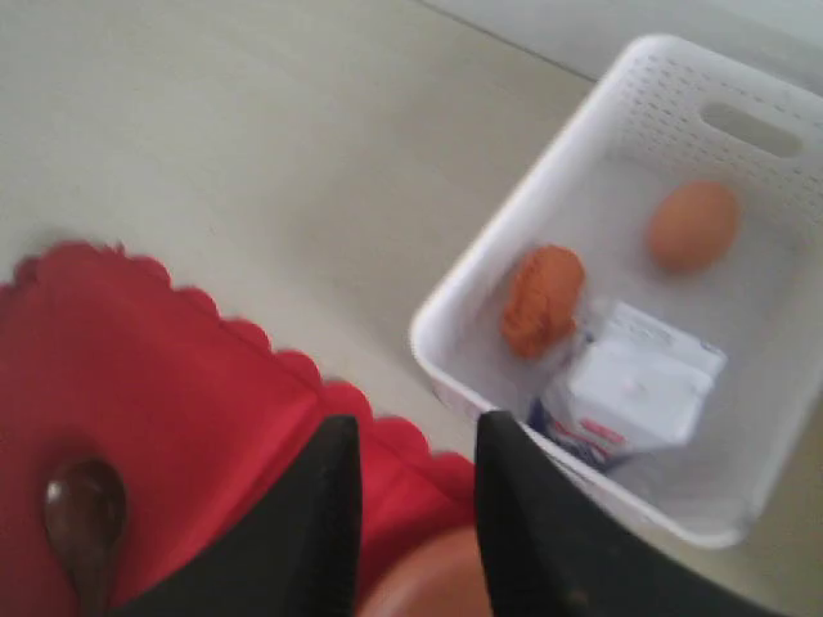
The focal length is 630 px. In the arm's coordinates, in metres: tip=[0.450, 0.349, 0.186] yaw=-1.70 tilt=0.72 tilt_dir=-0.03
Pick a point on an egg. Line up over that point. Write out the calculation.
Egg: pixel (695, 225)
Spot straight below the gripper: (434, 500)
Gap right in the image ≈ 0.140 m
Gap up in the image ≈ 0.142 m
Image right, in the arm's axes = (cos(yaw), sin(yaw)) = (cos(-1.70), sin(-1.70)) = (-0.129, -0.992)
Image up, in the arm's axes = (-sin(yaw), cos(yaw)) = (0.992, -0.129)
Move = gap right · image right + gap up · image up = 0.140 · (-0.129, -0.992) + 0.142 · (0.992, -0.129) = (0.123, -0.157) m
New position = tip + move = (0.450, 0.349) + (0.123, -0.157) = (0.573, 0.192) m
Length of the move = √(0.123² + (-0.157)²) = 0.199 m
Lined up before moving (within 0.02 m)? 0.199 ≥ 0.02, so no
